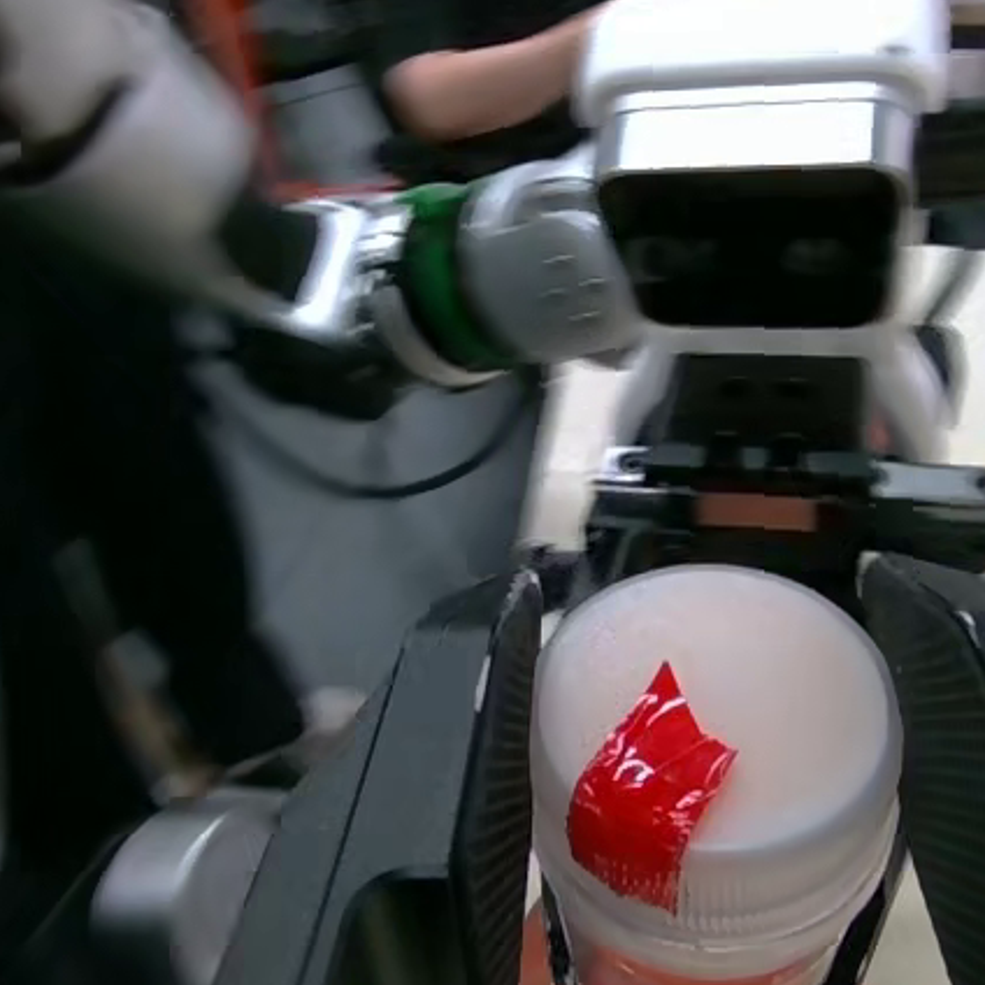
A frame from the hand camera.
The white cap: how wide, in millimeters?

33

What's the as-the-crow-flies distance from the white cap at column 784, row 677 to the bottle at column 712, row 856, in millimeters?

20

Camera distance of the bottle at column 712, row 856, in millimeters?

75

